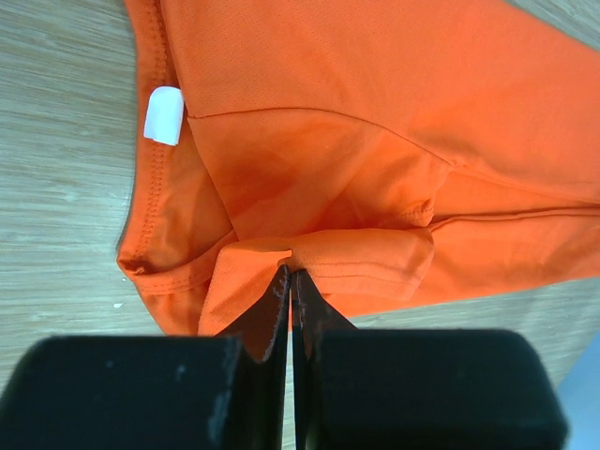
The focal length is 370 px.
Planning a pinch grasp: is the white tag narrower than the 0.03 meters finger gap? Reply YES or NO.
YES
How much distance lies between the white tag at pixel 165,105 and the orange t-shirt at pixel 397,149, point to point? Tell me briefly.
I'd say 0.143 meters.
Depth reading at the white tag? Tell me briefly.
Estimated at 0.171 meters.
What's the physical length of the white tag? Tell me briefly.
Roughly 0.027 meters at its longest.
